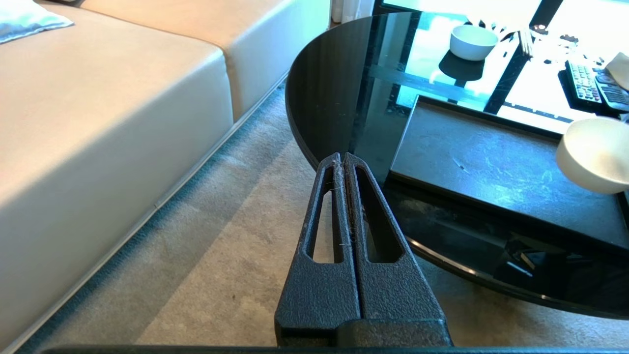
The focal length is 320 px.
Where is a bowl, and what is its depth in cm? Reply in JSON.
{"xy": [472, 40], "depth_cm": 85.9}
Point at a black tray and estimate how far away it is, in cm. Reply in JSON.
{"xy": [474, 156], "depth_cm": 56.1}
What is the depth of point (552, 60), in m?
0.841
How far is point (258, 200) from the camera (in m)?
1.045
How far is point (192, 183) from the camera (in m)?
1.085
